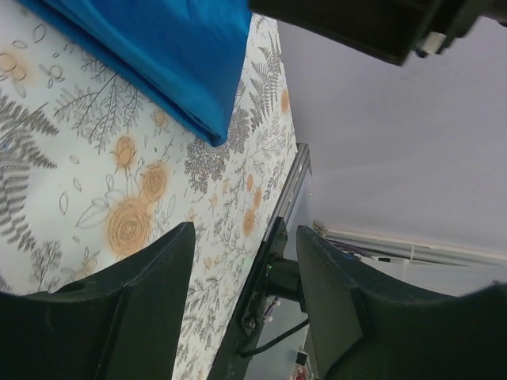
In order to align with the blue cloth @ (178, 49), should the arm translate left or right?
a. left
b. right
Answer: a. left
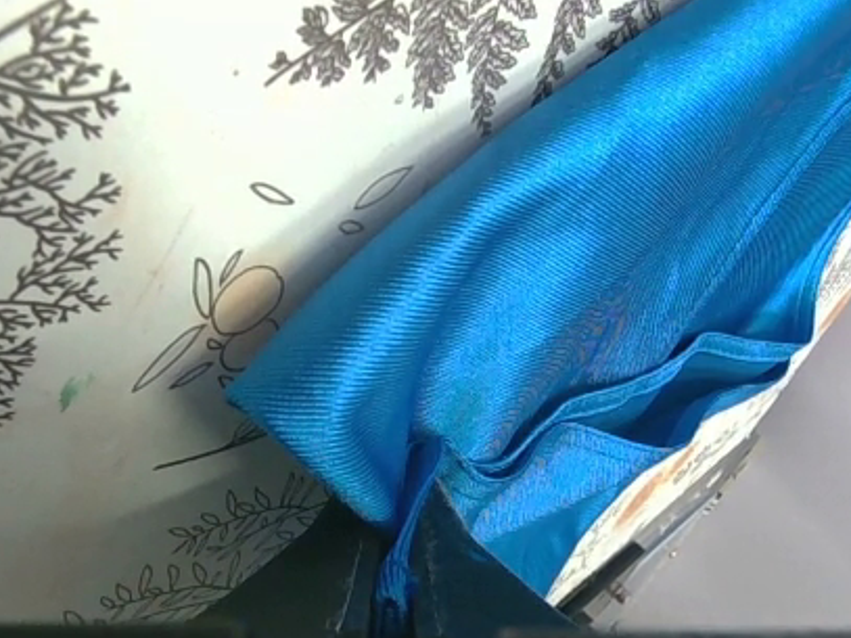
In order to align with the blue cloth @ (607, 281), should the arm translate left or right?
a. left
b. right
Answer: b. right
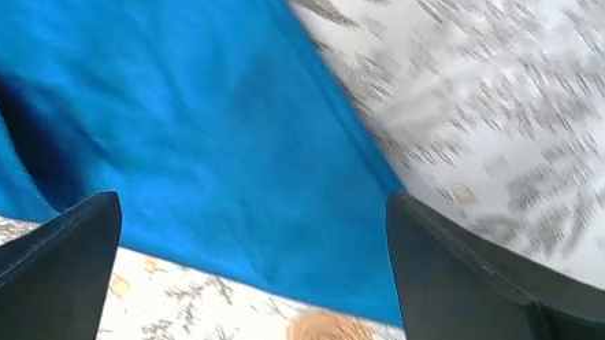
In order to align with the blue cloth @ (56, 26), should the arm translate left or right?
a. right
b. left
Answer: b. left
